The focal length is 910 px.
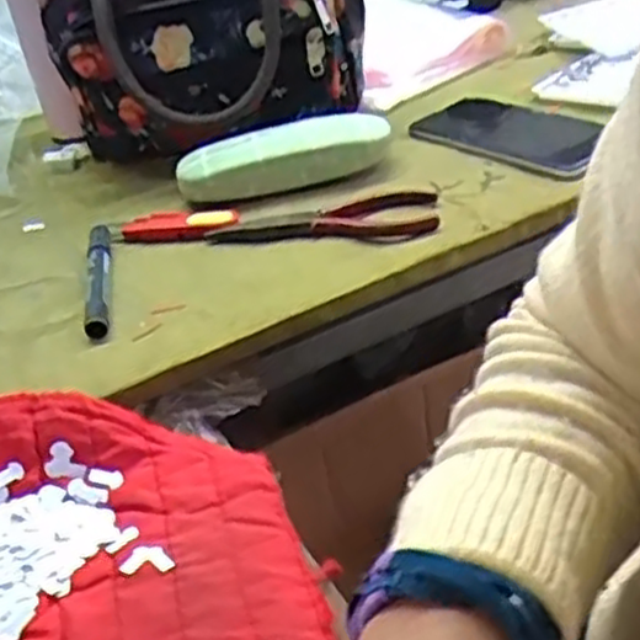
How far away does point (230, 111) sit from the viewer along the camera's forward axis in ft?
2.291

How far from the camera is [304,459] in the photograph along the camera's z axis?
2.764ft

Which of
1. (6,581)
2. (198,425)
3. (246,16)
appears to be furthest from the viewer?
(246,16)

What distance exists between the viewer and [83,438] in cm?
47.4

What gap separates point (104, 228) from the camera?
639 mm

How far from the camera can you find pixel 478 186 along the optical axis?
63.8 cm

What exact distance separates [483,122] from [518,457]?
802 millimetres

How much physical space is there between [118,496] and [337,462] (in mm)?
424

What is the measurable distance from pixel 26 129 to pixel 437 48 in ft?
1.579

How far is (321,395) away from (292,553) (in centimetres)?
39.6

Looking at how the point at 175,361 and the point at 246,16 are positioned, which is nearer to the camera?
the point at 175,361

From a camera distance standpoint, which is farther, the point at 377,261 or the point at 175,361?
the point at 377,261

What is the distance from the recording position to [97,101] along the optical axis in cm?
71.3

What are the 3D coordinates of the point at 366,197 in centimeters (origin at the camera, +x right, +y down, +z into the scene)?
(3.2, -8.5, 64.0)

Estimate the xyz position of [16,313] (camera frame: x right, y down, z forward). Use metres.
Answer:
(-0.196, -0.004, 0.581)

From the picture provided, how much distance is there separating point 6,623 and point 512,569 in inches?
9.59

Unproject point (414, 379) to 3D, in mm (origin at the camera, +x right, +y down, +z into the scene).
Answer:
(91, 58, 885)

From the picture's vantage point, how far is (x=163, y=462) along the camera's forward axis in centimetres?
48.2

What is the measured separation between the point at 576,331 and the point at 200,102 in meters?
0.431

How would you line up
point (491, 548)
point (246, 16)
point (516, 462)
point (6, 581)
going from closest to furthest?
1. point (491, 548)
2. point (516, 462)
3. point (6, 581)
4. point (246, 16)

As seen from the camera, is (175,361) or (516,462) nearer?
(516,462)

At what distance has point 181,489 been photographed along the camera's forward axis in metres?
0.468

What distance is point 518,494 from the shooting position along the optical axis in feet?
1.030
